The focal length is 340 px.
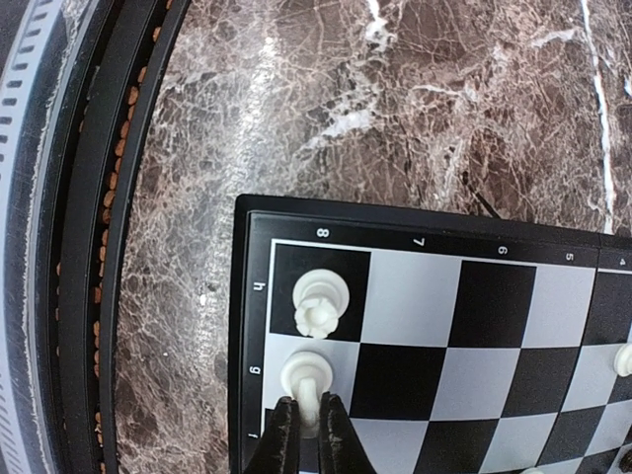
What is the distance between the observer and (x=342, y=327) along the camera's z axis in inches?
4.37

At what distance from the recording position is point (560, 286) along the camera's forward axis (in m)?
0.10

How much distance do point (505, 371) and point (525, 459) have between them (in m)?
0.06

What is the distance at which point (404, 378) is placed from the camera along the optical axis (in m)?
0.11

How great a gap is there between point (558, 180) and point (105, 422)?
0.25m

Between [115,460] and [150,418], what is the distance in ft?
0.18

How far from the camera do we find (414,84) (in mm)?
118

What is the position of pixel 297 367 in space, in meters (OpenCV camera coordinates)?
(-0.003, 0.044, 0.109)

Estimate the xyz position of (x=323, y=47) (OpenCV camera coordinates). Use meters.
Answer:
(0.006, -0.075, 0.120)

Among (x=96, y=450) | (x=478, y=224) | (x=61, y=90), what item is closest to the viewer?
(x=478, y=224)

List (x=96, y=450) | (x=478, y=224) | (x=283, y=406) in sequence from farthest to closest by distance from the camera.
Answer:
(x=96, y=450) → (x=478, y=224) → (x=283, y=406)

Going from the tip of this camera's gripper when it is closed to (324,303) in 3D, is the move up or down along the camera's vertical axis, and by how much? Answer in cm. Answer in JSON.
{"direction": "up", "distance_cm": 3.5}

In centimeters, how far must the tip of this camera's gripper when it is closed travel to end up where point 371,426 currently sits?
3.7

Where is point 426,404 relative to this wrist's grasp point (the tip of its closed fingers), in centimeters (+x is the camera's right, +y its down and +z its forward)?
(4.4, 1.0, 1.7)

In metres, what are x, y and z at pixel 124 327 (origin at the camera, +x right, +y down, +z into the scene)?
(-0.084, 0.041, 0.137)

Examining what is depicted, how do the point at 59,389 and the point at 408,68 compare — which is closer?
the point at 408,68

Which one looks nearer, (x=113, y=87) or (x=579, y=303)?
(x=579, y=303)

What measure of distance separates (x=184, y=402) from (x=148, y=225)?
8.2 centimetres

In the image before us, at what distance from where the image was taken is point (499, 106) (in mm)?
115

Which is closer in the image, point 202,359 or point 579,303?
point 579,303

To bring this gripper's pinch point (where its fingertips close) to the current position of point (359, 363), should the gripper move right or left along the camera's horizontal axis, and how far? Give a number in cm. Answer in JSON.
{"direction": "right", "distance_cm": 1.8}

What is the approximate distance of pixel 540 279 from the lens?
0.10 meters

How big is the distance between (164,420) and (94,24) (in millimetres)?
203

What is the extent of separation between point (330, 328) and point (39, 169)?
6.27 inches

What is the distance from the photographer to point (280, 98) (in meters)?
0.12

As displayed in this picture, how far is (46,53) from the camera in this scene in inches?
5.00

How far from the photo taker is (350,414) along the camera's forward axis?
0.11m
